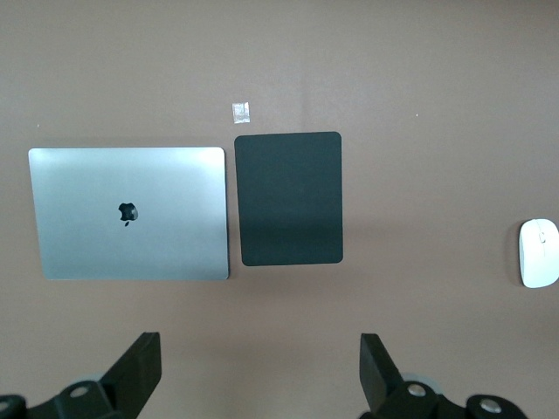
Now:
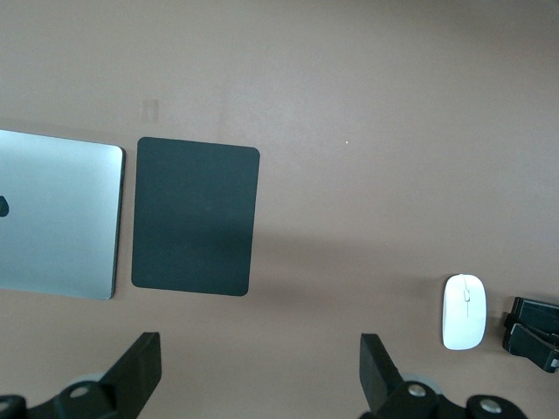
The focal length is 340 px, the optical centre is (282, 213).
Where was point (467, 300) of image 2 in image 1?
[543, 241]
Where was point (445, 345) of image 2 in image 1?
[526, 285]
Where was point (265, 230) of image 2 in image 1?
[352, 202]
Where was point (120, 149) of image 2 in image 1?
[221, 150]
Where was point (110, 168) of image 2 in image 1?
[214, 167]
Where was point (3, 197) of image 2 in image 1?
[131, 204]
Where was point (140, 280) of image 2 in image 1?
[249, 260]
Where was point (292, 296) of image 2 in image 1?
[382, 257]
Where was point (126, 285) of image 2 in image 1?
[238, 266]
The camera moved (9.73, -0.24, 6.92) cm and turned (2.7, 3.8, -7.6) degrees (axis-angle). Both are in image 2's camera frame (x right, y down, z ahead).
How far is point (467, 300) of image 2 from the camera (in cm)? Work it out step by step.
Match in image 1: (543, 241)
Lens distortion: small
With the camera's turn undone = (543, 241) rotated by (-2.7, -3.8, 7.6) degrees = (504, 287)
Shift in x = 504 − 467 = 37 px
Pixels from centre = 504 − 282 = 222 px
Depth = (focal length × move right − pixels from centre × move ahead) ÷ shift = (340 × 9.73 − 222 × 6.92) ÷ 37 = (3308.2 − 1536.24) ÷ 37 = 1771.96 ÷ 37 = 47.9 cm
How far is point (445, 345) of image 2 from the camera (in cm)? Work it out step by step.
Match in image 1: (526, 285)
Lens distortion: small
With the camera's turn undone = (526, 285) rotated by (-2.7, -3.8, 7.6) degrees = (484, 328)
Shift in x = 484 − 445 = 39 px
Pixels from centre = 484 − 282 = 202 px
Depth = (focal length × move right − pixels from centre × move ahead) ÷ shift = (340 × 9.73 − 202 × 6.92) ÷ 39 = (3308.2 − 1397.84) ÷ 39 = 1910.36 ÷ 39 = 49.0 cm
